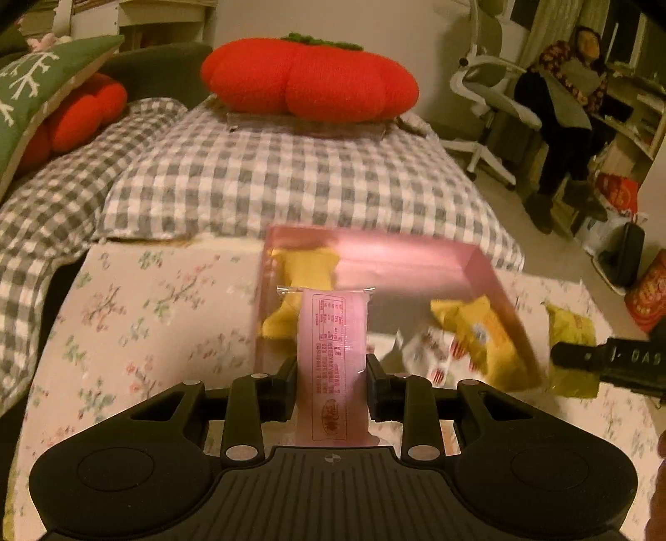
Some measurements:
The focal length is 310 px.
Operator: What's the distance between the red pumpkin cushion at x=308, y=79 and the white office chair at x=487, y=104?
Robot: Around 1347 mm.
Operator: What's the distance between the grey checked blanket at x=291, y=179 and the seated person at x=570, y=104?
Robot: Around 1512 mm.
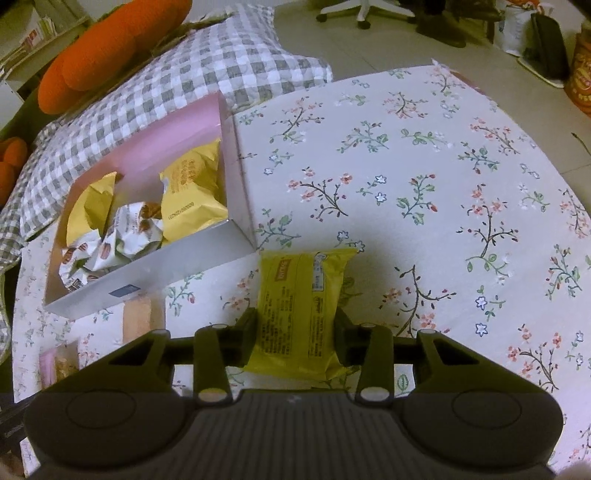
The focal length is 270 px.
Operator: What's the distance between the spot at pixel x=257, y=166 and the yellow snack packet at x=301, y=299?
Robot: Around 163 mm.
Operator: What's the distance between the floral table cloth at x=443, y=184 and the spot at pixel x=157, y=372?
Robot: Around 224 mm.
